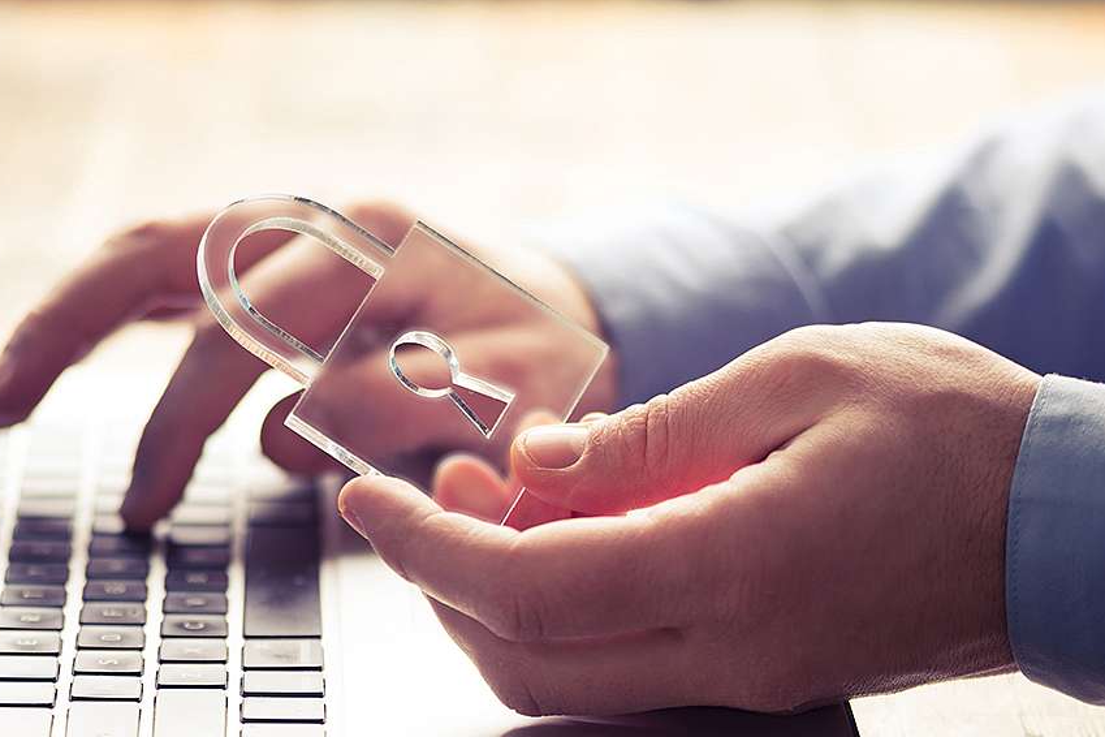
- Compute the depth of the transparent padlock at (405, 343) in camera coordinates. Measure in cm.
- 70.5 cm
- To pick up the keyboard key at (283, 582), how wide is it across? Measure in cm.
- 1.8 cm
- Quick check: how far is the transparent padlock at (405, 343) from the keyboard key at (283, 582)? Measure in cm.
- 6.9 cm
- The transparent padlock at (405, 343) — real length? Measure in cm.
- 10.4 cm
